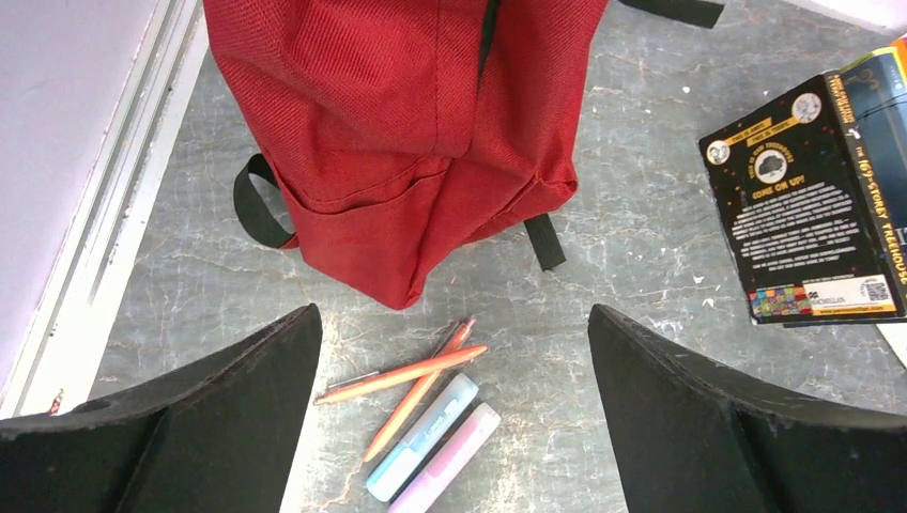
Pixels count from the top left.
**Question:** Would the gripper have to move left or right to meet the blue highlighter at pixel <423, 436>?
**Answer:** left

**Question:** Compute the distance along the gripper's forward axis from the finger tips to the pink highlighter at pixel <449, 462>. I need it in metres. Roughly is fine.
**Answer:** 0.03 m

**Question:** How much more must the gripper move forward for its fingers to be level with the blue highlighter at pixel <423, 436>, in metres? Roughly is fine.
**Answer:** 0.05 m

